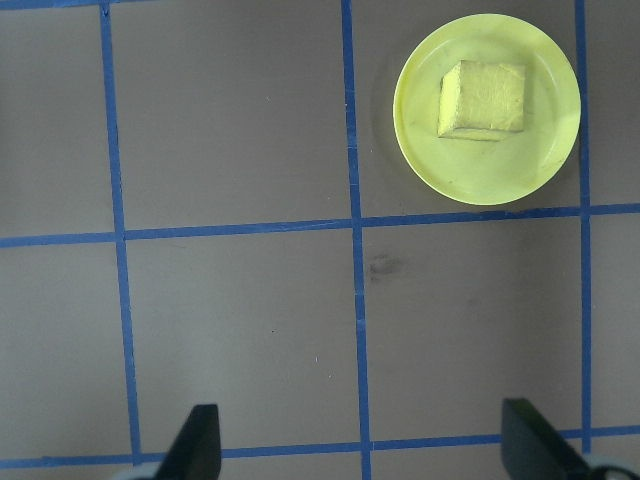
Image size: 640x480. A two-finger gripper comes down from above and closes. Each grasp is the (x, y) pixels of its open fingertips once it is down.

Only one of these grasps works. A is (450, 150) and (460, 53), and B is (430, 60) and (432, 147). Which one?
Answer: A

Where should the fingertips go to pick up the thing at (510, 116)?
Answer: [[462, 149], [492, 58]]

